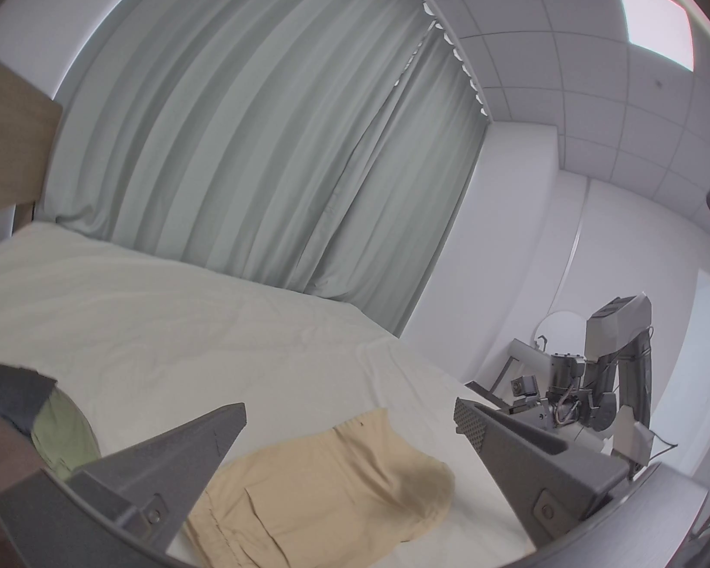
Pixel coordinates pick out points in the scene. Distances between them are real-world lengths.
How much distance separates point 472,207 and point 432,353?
1514mm

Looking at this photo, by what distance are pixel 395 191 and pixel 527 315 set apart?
195.1 centimetres

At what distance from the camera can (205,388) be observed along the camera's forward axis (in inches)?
13.53

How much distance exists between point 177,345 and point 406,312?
2.04 m

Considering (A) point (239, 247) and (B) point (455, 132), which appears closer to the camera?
(A) point (239, 247)

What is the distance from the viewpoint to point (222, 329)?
567mm

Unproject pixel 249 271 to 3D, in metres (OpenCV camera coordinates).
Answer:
(-0.577, -0.075, 1.161)

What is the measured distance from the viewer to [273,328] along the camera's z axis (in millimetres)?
744

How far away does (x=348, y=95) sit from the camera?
3.566 ft

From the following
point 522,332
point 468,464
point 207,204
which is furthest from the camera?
point 522,332

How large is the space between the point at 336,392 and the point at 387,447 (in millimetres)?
198

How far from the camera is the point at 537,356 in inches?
65.51

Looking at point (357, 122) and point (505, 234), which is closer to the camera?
point (357, 122)

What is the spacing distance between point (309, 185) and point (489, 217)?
1751 mm

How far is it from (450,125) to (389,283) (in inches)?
60.26

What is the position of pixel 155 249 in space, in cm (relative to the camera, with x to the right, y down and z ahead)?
(-89.4, -16.7, 78.8)

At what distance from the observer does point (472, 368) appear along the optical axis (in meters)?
1.98

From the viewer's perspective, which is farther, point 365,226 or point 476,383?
point 476,383

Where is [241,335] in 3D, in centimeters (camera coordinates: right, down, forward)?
(-32.9, 14.7, 59.3)

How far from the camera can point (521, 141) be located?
184.4cm

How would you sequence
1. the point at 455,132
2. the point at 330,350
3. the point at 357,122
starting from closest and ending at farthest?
the point at 330,350 → the point at 357,122 → the point at 455,132

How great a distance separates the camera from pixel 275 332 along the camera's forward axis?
71.7 centimetres

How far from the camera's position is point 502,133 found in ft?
6.56
